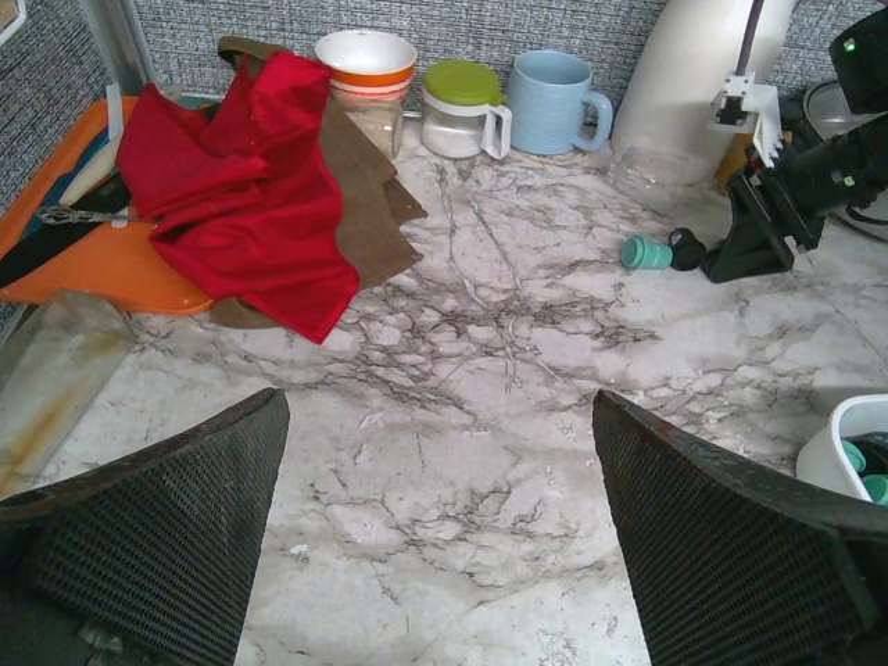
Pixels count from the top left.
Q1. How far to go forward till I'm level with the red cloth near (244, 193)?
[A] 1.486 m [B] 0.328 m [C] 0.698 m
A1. [B] 0.328 m

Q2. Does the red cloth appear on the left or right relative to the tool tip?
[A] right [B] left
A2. [B] left

